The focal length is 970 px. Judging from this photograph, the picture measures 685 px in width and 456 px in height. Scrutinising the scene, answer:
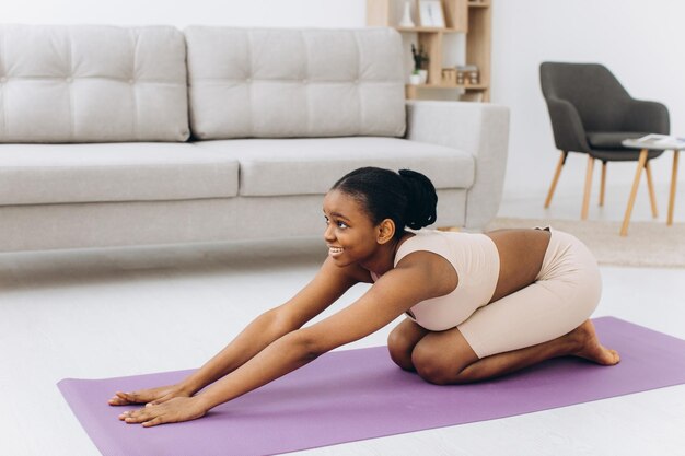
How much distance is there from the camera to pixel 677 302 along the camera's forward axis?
3.23m

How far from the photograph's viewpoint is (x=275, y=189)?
11.4 ft

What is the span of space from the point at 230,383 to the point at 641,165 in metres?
3.06

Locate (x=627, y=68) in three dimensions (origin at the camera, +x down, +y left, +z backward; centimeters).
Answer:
(-100, -178, -605)

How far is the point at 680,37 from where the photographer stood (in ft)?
20.4

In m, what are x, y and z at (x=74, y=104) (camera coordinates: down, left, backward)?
(-0.47, 1.01, -3.68)

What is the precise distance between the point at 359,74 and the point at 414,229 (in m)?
2.15

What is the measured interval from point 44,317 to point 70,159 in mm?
601

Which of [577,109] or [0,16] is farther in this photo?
[577,109]

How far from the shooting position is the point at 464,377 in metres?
2.26

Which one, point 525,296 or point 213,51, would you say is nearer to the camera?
point 525,296

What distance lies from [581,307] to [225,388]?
36.0 inches

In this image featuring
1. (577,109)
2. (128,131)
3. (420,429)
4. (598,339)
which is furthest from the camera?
(577,109)

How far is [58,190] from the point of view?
3.15m

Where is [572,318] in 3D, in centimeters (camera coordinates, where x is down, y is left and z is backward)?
(22, -56, -236)

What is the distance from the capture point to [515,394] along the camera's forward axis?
2225 millimetres

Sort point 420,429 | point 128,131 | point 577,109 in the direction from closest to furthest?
point 420,429, point 128,131, point 577,109

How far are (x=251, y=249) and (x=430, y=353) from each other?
6.19 ft

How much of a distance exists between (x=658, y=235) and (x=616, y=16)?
6.55ft

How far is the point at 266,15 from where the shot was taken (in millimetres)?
4879

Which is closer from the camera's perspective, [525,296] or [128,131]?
[525,296]

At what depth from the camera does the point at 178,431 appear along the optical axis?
6.24ft

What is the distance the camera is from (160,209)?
3.34 meters
